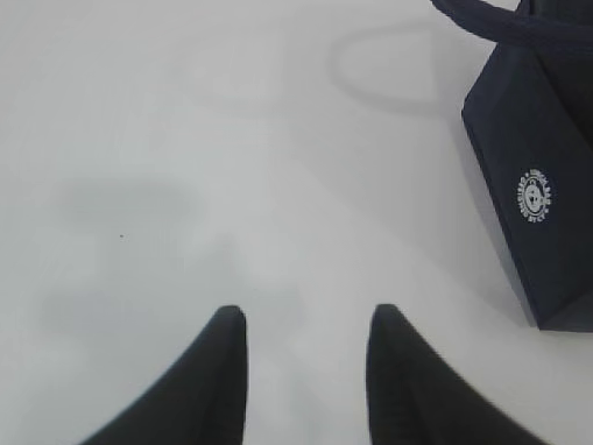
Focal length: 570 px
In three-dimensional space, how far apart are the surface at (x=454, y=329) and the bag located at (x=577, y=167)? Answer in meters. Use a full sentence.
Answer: The surface at (x=454, y=329) and the bag located at (x=577, y=167) are 0.098 m apart.
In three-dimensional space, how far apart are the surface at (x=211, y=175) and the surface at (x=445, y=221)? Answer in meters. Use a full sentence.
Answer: The surface at (x=211, y=175) and the surface at (x=445, y=221) are 0.142 m apart.
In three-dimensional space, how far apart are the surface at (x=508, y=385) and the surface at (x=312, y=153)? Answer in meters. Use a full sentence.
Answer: The surface at (x=508, y=385) and the surface at (x=312, y=153) are 0.173 m apart.
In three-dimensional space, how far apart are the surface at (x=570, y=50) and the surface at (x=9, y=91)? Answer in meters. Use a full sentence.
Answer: The surface at (x=570, y=50) and the surface at (x=9, y=91) are 0.345 m apart.
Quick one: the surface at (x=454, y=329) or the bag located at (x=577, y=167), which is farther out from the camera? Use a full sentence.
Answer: Comparing the surface at (x=454, y=329) and the bag located at (x=577, y=167), the more distant object is the surface at (x=454, y=329).
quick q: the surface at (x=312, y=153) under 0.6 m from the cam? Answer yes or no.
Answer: yes
